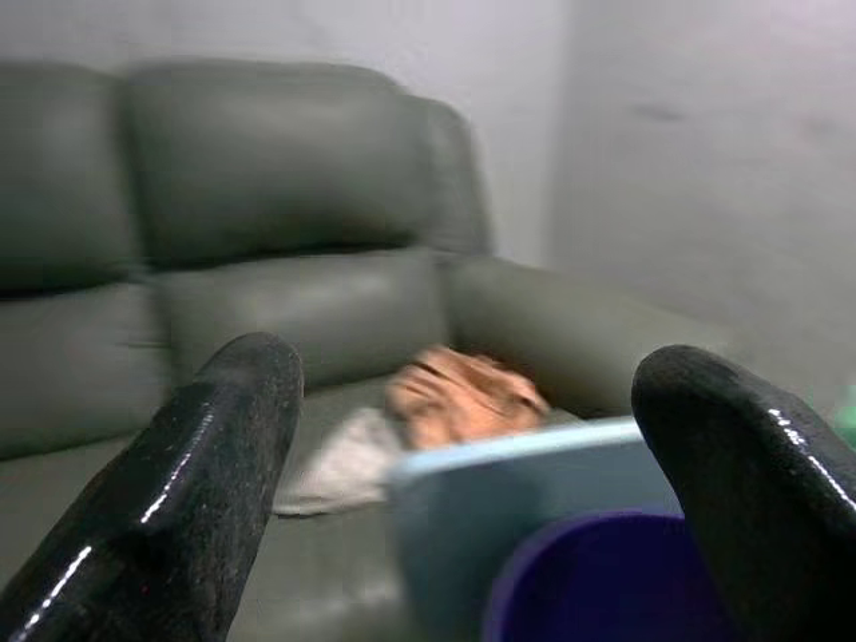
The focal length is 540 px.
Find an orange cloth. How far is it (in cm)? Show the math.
Location: (456, 397)
Edge pixels: (391, 404), (528, 381)
Apparent span = sqrt((528 - 391)**2 + (404 - 381)**2) = 139 px
True span ~ 21.9 cm
Distance from the camera = focal length * true span / apparent span = 540 * 21.9 / 139 = 85.1 cm
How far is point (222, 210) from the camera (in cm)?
87.2
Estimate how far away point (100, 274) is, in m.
0.844
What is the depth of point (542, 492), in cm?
45.4
